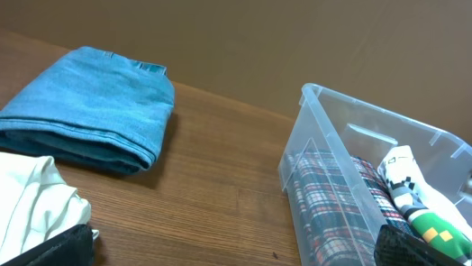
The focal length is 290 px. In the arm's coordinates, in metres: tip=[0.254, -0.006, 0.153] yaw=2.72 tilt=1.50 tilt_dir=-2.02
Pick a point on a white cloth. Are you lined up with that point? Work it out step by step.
White cloth: pixel (14, 206)
Going straight down, the gripper lands: below the image
Gap right in the image ≈ -0.118 m
Gap up in the image ≈ 0.077 m
Image right, in the arm's axes = (cos(yaw), sin(yaw)) = (cos(2.72), sin(2.72)) = (-0.912, 0.409)
Image up, in the arm's axes = (-sin(yaw), cos(yaw)) = (-0.409, -0.912)
Move = gap right × image right + gap up × image up = -0.118 × (-0.912, 0.409) + 0.077 × (-0.409, -0.912) = (0.076, -0.118) m
New position = tip + move = (0.254, -0.006) + (0.076, -0.118) = (0.330, -0.124) m
Length of the move = √(0.076² + (-0.118)²) = 0.140 m
Lined up (within 0.02 m)? 0.140 ≥ 0.02, so no
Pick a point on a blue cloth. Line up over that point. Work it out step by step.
Blue cloth: pixel (86, 116)
Going straight down, the gripper lands: below the image
Gap right in the image ≈ -0.135 m
Gap up in the image ≈ 0.230 m
Image right, in the arm's axes = (cos(yaw), sin(yaw)) = (cos(2.72), sin(2.72)) = (-0.912, 0.409)
Image up, in the arm's axes = (-sin(yaw), cos(yaw)) = (-0.409, -0.912)
Move = gap right × image right + gap up × image up = -0.135 × (-0.912, 0.409) + 0.230 × (-0.409, -0.912) = (0.029, -0.265) m
New position = tip + move = (0.254, -0.006) + (0.029, -0.265) = (0.283, -0.271) m
Length of the move = √(0.029² + (-0.265)²) = 0.267 m
Lined up to begin with (within 0.02 m)? 0.267 ≥ 0.02, so no
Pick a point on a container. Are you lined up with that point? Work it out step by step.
Container: pixel (345, 127)
Going straight down, the gripper lands: below the image
Gap right in the image ≈ 0.209 m
Gap up in the image ≈ 0.335 m
Image right, in the arm's axes = (cos(yaw), sin(yaw)) = (cos(2.72), sin(2.72)) = (-0.912, 0.409)
Image up, in the arm's axes = (-sin(yaw), cos(yaw)) = (-0.409, -0.912)
Move = gap right × image right + gap up × image up = 0.209 × (-0.912, 0.409) + 0.335 × (-0.409, -0.912) = (-0.328, -0.220) m
New position = tip + move = (0.254, -0.006) + (-0.328, -0.220) = (-0.074, -0.226) m
Length of the move = √((-0.328)² + (-0.220)²) = 0.395 m
Lined up (within 0.02 m)? 0.395 ≥ 0.02, so no
